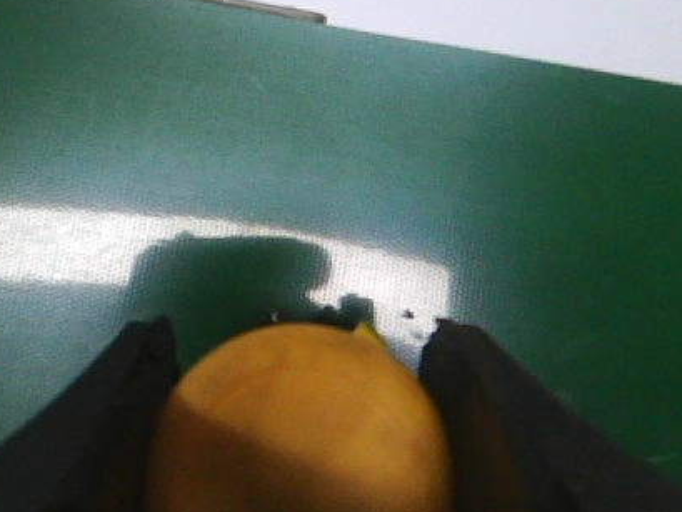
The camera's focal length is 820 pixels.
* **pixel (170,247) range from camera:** 171 millimetres
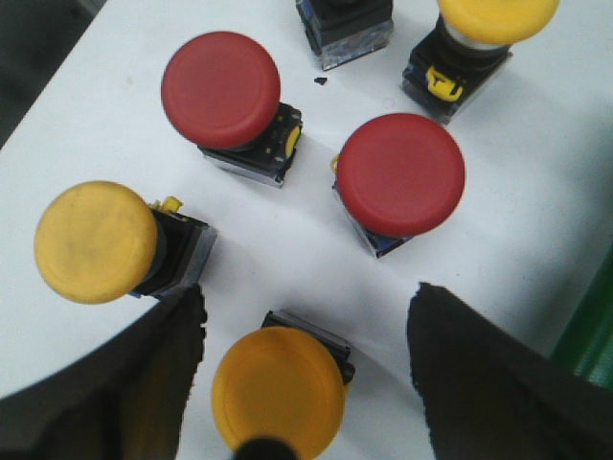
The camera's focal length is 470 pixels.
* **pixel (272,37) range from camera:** 230 millimetres
